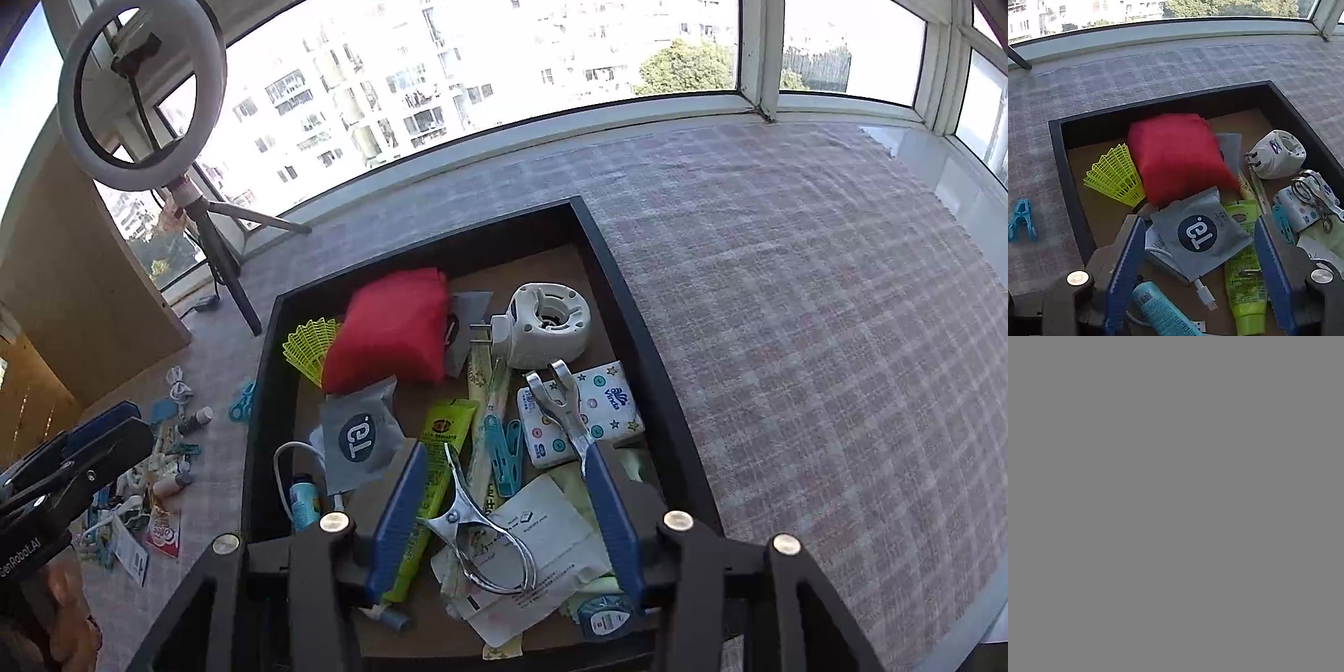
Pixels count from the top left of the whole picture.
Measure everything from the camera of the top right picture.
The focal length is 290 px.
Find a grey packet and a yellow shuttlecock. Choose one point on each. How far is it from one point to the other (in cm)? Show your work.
Grey packet: at (1199, 233), depth ≈ 26.8 cm
Yellow shuttlecock: at (1115, 174), depth ≈ 27.8 cm
Gap across the image ≈ 10.0 cm
Depth gap = 27.8 - 26.8 = 1.0 cm
Distance = √(gap across the image² + depth gap²) = √(10.0² + 1.0²) = 10.0 cm
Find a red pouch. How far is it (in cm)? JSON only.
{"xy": [1178, 155], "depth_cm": 30.2}
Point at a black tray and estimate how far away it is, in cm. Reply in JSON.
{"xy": [1065, 165], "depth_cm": 26.7}
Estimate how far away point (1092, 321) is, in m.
0.06
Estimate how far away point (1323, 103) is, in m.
0.52
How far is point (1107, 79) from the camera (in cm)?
43.1
